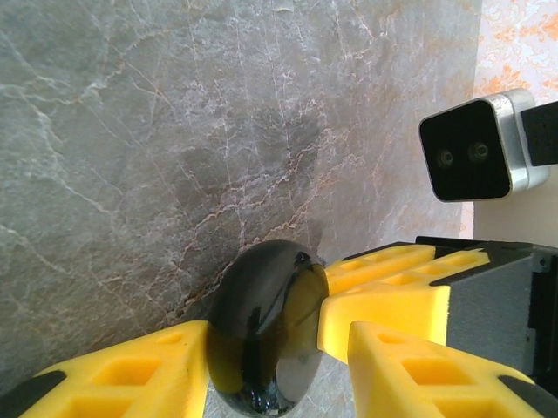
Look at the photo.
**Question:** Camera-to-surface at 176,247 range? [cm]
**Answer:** 9.2 centimetres

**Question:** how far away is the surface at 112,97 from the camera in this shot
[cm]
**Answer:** 7.4 centimetres

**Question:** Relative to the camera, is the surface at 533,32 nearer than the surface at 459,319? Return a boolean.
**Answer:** False

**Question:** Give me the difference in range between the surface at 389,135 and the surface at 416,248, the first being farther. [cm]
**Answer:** 6.9 centimetres

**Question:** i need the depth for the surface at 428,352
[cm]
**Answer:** 7.2 centimetres

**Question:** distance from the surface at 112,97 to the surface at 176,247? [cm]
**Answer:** 4.0 centimetres

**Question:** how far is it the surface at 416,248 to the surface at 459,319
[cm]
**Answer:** 5.0 centimetres

